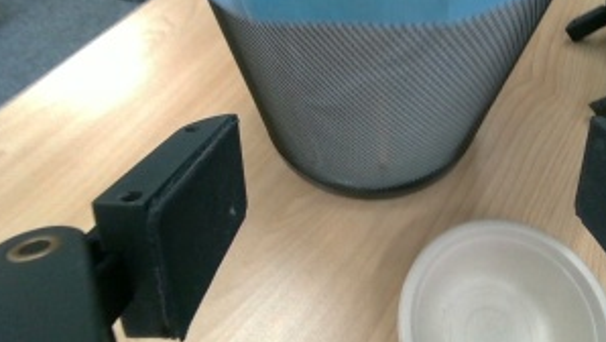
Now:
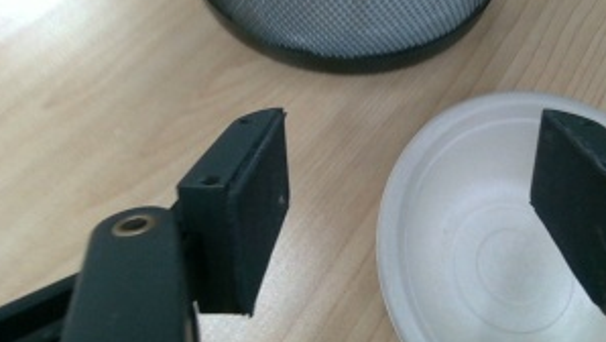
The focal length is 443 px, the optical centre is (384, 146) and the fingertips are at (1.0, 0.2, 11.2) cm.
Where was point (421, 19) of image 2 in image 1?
[424, 155]
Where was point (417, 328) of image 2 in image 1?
out of view
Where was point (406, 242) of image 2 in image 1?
[416, 323]
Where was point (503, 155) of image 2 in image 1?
[482, 259]
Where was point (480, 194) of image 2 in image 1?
[468, 283]
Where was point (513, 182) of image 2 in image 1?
[492, 275]
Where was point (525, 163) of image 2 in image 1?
[500, 263]
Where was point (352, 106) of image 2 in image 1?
[379, 223]
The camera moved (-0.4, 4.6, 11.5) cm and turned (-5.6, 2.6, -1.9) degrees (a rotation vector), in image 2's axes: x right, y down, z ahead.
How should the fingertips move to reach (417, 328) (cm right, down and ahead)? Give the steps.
Match in image 1: out of view, so can't triangulate
Depth ≈ 14.5 cm
Right of the camera = (x - centre x) * depth / focal length = (417 - 384) * 14.5 / 443 = 1.1 cm
Down from the camera = (y - centre y) * depth / focal length = (328 - 146) * 14.5 / 443 = 6.0 cm
Offset = (right, down, depth) - fingertips = (1.1, 6.0, 14.5) - (1.0, 0.2, 11.2) = (0.1, 5.8, 3.3) cm
Between the fingers? no
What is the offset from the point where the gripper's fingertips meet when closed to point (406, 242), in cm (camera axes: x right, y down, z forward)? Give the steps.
Match in image 1: (416, 323)
Lens distortion: small
With the camera's turn undone = (416, 323) rotated by (5.6, -2.6, 1.9) degrees = (390, 275)
Disparity in y = 275 - 242 = 33 px
Pixels from centre = 275 - 146 = 129 px
Depth = (focal length * move down - pixels from centre * move ahead) / disparity = (443 * 4.6 - 129 * 11.5) / 33 = (2037.8 - 1483.5) / 33 = 554.3 / 33 = 16.8 cm
Right of the camera = (x - centre x) * depth / focal length = (406 - 384) * 16.8 / 443 = 0.8 cm
Down from the camera = (y - centre y) * depth / focal length = (242 - 146) * 16.8 / 443 = 3.6 cm
Offset = (right, down, depth) - fingertips = (0.8, 3.6, 16.8) - (1.0, 0.2, 11.2) = (-0.2, 3.4, 5.6) cm
Between the fingers? no
